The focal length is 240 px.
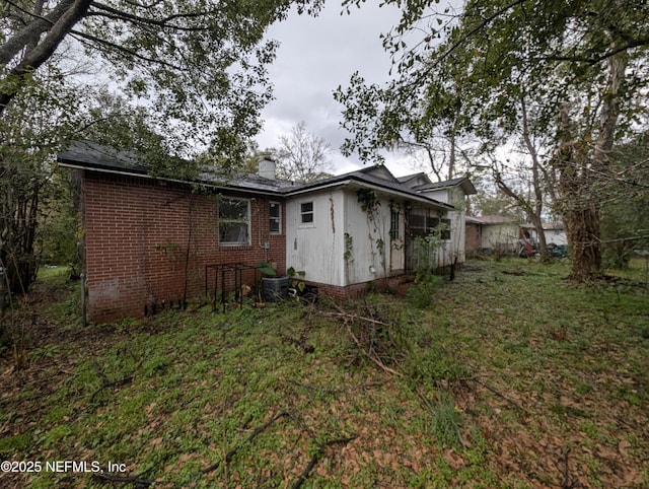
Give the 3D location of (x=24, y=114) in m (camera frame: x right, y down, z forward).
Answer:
(-4.94, -2.15, 3.90)

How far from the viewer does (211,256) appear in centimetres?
613

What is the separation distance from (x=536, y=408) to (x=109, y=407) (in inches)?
180

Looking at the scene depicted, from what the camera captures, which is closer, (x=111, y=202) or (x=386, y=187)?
(x=111, y=202)

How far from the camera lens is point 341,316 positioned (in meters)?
3.92

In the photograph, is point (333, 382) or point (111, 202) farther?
point (111, 202)

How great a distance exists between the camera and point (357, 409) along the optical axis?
2486 millimetres

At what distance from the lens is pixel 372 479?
1791 mm

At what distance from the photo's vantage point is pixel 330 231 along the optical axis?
6203mm

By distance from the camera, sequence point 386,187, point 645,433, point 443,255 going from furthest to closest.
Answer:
point 443,255
point 386,187
point 645,433

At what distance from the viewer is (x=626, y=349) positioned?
3.64m

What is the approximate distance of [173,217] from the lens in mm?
5516

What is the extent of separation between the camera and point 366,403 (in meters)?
2.56

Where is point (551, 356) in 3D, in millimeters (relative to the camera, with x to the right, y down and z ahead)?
(3339, 1651, 3484)

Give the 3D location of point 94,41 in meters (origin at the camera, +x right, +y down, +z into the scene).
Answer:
(-5.09, -4.50, 5.24)

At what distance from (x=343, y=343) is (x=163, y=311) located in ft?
13.6

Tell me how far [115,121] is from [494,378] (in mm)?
7669

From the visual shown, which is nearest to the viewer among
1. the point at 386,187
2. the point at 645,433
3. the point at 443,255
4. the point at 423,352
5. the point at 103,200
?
the point at 645,433

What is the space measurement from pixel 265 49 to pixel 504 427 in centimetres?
771

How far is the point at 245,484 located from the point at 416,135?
495 cm

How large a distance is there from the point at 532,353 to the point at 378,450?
3.08 metres

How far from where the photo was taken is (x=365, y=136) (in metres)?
4.13

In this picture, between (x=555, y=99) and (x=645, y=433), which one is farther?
(x=555, y=99)
